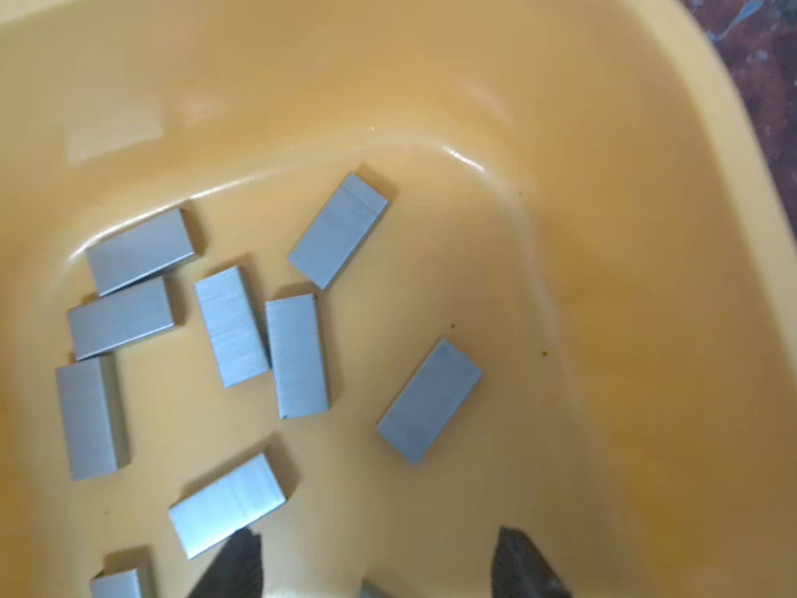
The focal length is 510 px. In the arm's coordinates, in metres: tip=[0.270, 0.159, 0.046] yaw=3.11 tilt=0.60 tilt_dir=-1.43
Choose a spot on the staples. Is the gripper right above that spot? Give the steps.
Staples: pixel (296, 354)
Spot straight below the gripper: (381, 496)
Offset right in the image ≈ -0.020 m
Offset up in the image ≈ 0.032 m
Image right, in the arm's axes = (cos(yaw), sin(yaw)) = (cos(3.11), sin(3.11)) = (-1.000, 0.032)
Image up, in the arm's axes = (-sin(yaw), cos(yaw)) = (-0.032, -1.000)
Move = offset right × image right + offset up × image up = -0.020 × (-1.000, 0.032) + 0.032 × (-0.032, -1.000) = (0.019, -0.033) m
Target = tip + move = (0.270, 0.159) + (0.019, -0.033) = (0.289, 0.126) m
Length of the move = √(0.019² + (-0.033)²) = 0.038 m
Lined up (within 0.02 m)? 0.038 ≥ 0.02, so no
